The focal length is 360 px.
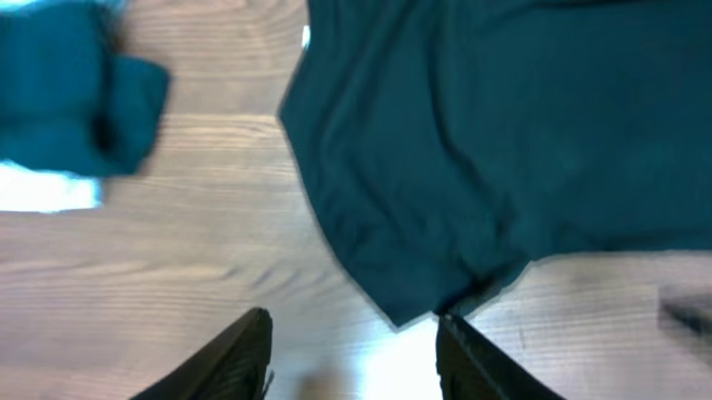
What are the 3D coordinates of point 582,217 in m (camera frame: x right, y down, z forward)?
(0.223, 0.016, 0.356)

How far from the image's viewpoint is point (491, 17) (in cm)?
36.0

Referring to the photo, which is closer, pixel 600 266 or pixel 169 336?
pixel 600 266

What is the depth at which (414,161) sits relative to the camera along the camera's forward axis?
0.367 metres

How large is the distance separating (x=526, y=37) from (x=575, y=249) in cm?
21.8

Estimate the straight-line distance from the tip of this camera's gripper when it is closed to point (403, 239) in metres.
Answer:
0.277

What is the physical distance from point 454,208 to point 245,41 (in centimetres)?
27.8

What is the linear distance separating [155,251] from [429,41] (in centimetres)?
36.3

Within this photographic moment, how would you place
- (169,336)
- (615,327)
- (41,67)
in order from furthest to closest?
(169,336) > (615,327) > (41,67)

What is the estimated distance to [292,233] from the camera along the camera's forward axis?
0.377 m

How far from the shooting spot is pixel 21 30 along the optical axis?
1.091ft

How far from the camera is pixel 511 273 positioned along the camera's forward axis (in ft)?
1.189

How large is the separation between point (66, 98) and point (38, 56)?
0.049 m

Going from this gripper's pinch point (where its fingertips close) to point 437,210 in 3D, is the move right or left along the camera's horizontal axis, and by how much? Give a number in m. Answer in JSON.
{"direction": "right", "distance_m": 0.082}

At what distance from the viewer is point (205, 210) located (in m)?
0.383

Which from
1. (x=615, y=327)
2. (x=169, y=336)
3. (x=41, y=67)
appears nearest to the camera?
(x=41, y=67)

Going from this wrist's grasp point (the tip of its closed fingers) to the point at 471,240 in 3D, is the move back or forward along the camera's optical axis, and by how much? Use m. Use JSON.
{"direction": "forward", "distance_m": 0.269}

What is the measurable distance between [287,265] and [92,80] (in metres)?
0.251

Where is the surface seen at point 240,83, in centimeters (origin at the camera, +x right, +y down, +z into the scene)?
(-12.2, -12.3, 37.9)

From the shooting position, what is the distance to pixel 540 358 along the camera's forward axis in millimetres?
362

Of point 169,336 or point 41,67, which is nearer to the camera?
point 41,67

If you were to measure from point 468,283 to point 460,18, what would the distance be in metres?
0.268

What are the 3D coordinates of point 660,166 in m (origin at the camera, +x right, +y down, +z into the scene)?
(0.298, -0.034, 0.352)

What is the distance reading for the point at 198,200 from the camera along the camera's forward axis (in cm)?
38.3

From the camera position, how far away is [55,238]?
1.296 feet

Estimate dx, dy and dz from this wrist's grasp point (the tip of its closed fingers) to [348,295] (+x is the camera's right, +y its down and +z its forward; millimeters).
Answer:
(-8, 64, 278)
